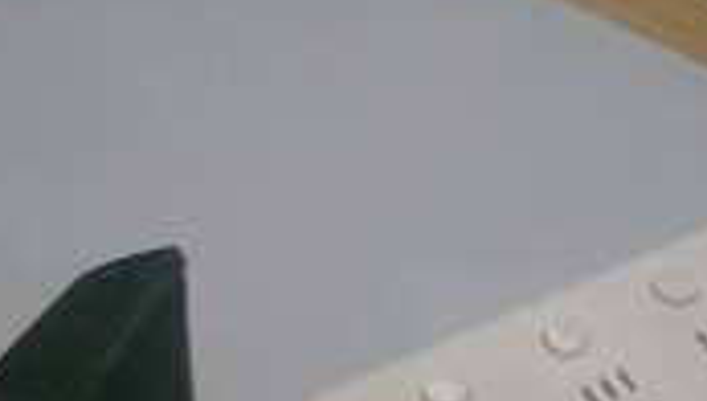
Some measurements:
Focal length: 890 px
Does the spot at 541,378 lie farther from the camera than the spot at 234,247? Yes or no? Answer: No
Does the spot at 251,231 lie farther from the camera than the spot at 398,378? Yes or no? Answer: Yes
Does the spot at 316,358 lie farther from the camera than the spot at 38,18? Yes or no? Answer: No
Could you check if the spot at 455,288 is closer to the camera than 420 mm? Yes or no? Answer: Yes
How far does the spot at 234,247 sit from the spot at 398,378? Tell me briefly. Answer: Estimated: 115 mm.
